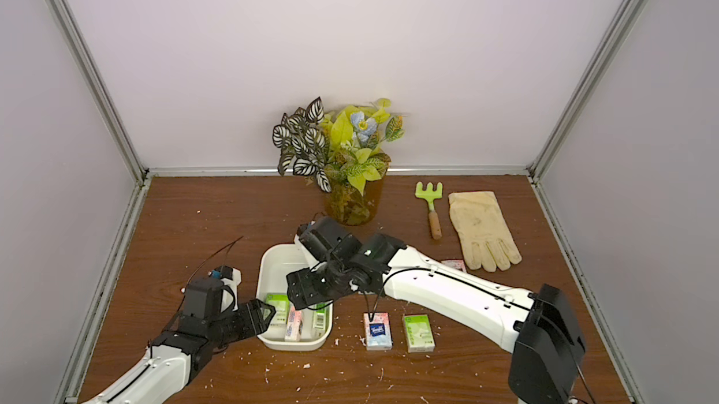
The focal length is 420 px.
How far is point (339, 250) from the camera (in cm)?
63.6
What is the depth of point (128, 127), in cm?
116.2
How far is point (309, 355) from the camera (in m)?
0.89
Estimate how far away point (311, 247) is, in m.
0.66
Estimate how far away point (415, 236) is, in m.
1.09
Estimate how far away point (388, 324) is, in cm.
90.8
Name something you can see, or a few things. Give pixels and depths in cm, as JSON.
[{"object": "amber vase with plants", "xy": [343, 147], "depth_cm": 98.4}]
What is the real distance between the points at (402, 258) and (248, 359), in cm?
47.8
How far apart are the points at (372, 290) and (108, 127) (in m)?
0.87
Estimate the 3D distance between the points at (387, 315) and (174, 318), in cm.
45.6
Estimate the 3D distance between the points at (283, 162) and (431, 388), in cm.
57.2
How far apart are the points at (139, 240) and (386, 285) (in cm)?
77.1
